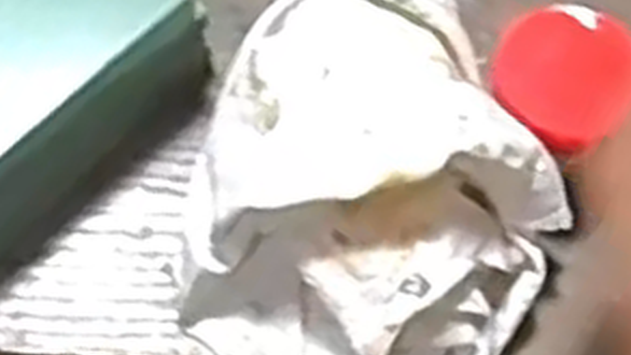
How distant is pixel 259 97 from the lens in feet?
1.169

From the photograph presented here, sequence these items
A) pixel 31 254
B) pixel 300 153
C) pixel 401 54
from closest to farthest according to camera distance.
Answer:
1. pixel 300 153
2. pixel 401 54
3. pixel 31 254

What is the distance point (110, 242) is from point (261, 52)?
97mm

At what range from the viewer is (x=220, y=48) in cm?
45.6

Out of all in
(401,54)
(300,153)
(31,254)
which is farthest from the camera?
(31,254)

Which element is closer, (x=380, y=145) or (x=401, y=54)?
(x=380, y=145)

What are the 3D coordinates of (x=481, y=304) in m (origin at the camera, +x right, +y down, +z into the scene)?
(0.046, 0.036, 0.389)

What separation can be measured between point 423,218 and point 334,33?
0.056 m

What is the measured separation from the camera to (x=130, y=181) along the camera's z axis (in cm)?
43.5

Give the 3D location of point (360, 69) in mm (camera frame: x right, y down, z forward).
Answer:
(12, -29, 368)

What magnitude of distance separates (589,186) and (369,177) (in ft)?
0.284

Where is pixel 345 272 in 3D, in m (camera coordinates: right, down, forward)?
(0.008, 0.025, 0.370)

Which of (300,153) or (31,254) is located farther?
(31,254)

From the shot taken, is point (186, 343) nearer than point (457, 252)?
No

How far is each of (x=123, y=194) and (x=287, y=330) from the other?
71 millimetres

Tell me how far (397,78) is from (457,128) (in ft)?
0.119

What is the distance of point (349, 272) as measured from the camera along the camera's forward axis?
1.213ft

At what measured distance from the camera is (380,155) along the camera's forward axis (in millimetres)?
342

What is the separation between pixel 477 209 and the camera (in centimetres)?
38.0

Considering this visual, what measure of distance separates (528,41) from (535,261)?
0.063 metres

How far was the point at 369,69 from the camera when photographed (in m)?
0.371

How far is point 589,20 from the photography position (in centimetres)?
39.7

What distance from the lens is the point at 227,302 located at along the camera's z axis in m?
0.416
